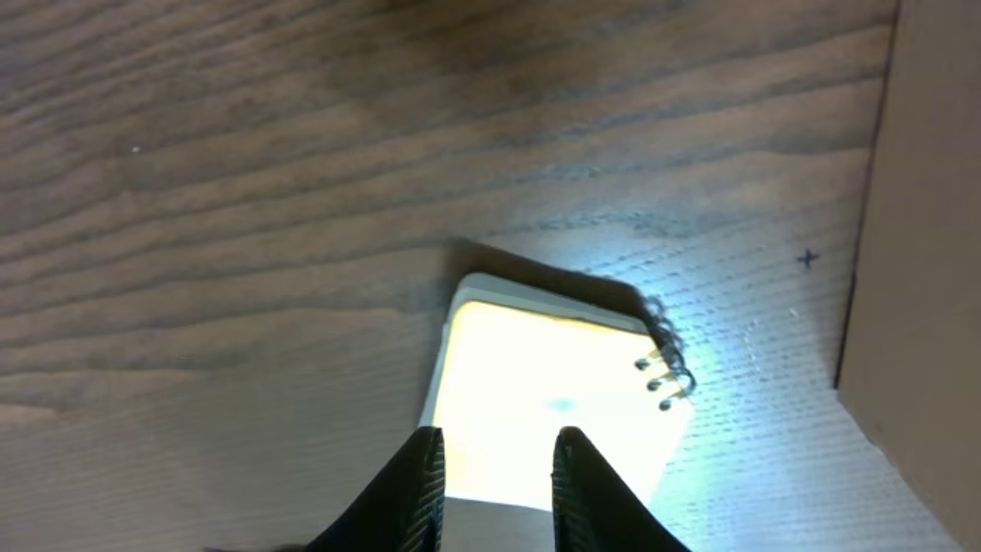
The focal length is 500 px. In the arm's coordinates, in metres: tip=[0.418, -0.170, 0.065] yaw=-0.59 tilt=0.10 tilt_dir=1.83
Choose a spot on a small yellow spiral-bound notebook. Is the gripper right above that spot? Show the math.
Small yellow spiral-bound notebook: pixel (549, 365)
Spot straight below the gripper: (505, 319)
Gap right in the image ≈ 0.014 m
Gap up in the image ≈ -0.015 m
Image right, in the arm's axes = (cos(yaw), sin(yaw)) = (cos(-0.59), sin(-0.59)) = (0.831, -0.556)
Image up, in the arm's axes = (-sin(yaw), cos(yaw)) = (0.556, 0.831)
Move = gap right · image right + gap up · image up = 0.014 · (0.831, -0.556) + (-0.015) · (0.556, 0.831) = (0.003, -0.020) m
Target = tip + move = (0.418, -0.170) + (0.003, -0.020) = (0.421, -0.190) m
Length of the move = √(0.003² + (-0.020)²) = 0.02022 m
Lined up (within 0.02 m)? 0.02022 ≥ 0.02, so no
